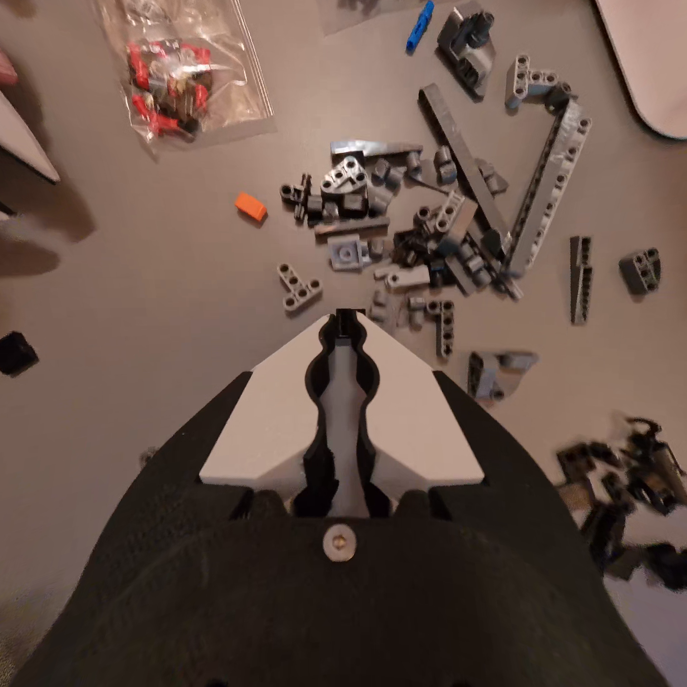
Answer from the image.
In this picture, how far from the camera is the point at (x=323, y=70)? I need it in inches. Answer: About 6.2 inches from the camera.
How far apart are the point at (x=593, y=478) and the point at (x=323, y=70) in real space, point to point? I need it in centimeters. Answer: That's roughly 27.2 centimeters.
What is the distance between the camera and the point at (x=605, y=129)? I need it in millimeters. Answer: About 162 millimeters from the camera.
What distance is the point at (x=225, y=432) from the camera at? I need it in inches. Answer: The depth is 2.9 inches.
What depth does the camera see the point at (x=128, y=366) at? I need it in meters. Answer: I'd estimate 0.155 meters.
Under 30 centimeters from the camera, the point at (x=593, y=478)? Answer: Yes
